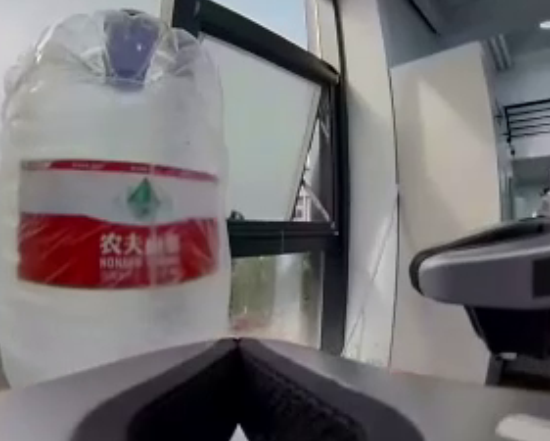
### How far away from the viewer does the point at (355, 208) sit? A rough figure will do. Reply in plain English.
The depth of the point at (355, 208) is 147 centimetres.

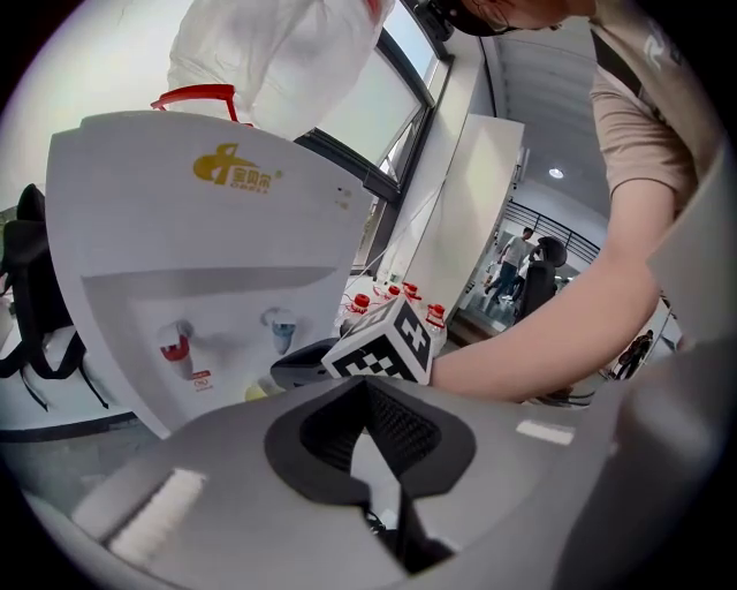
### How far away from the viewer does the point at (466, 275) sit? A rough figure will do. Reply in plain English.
The depth of the point at (466, 275) is 105 centimetres.

